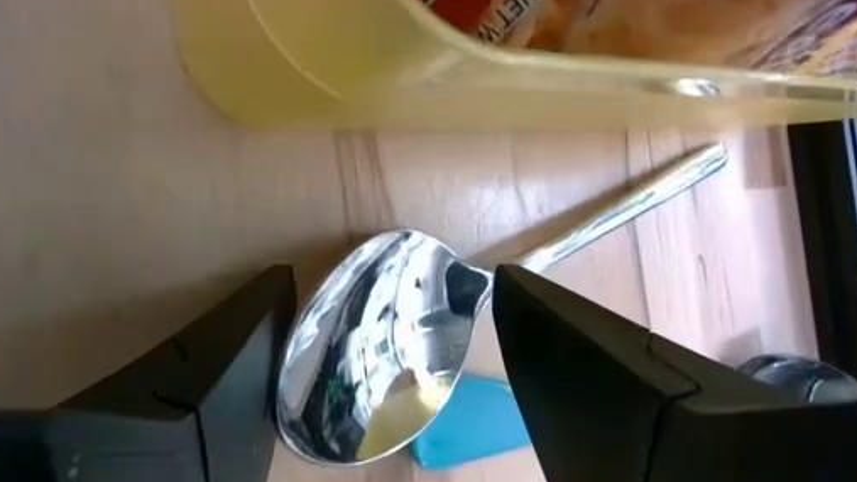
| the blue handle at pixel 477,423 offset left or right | Right by 0.017 metres |
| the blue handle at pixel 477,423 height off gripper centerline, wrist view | Down by 0.032 metres |
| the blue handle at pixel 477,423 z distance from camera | 0.121 metres |
